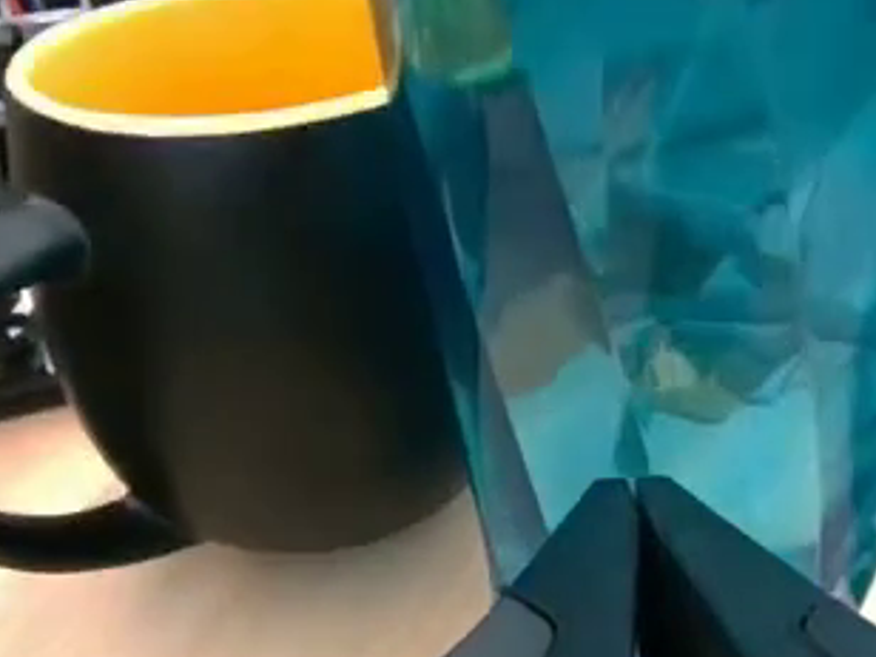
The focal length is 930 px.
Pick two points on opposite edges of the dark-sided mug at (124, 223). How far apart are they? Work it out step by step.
Actual size ≈ 11.3 cm
Edge pixels: (95, 12), (169, 550)
Apparent size = √((169 - 95)² + (550 - 12)²) = 543 px
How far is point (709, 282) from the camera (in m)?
0.100
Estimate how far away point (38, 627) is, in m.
0.199
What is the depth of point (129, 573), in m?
0.210
